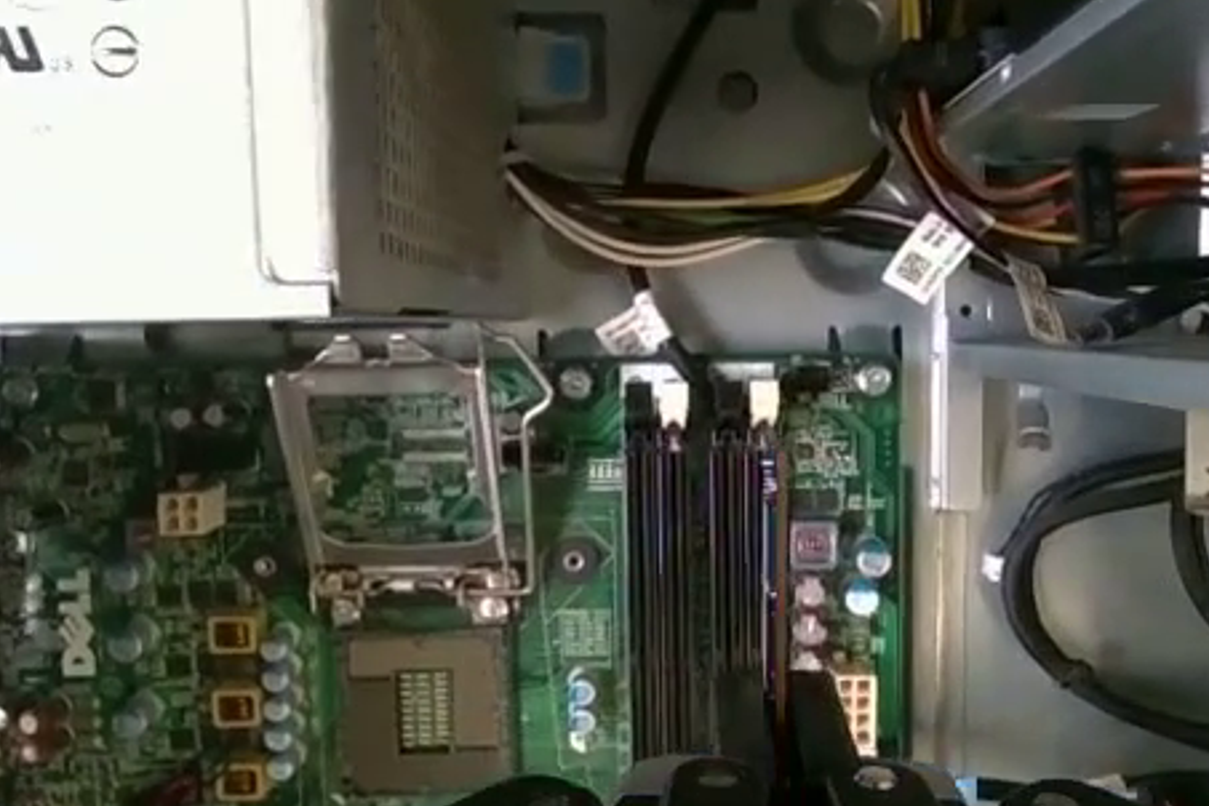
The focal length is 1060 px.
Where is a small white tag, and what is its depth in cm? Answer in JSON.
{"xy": [932, 249], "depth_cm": 23.0}
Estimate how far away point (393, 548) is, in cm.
24.7
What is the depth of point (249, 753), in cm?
25.7
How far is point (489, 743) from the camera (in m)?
0.259
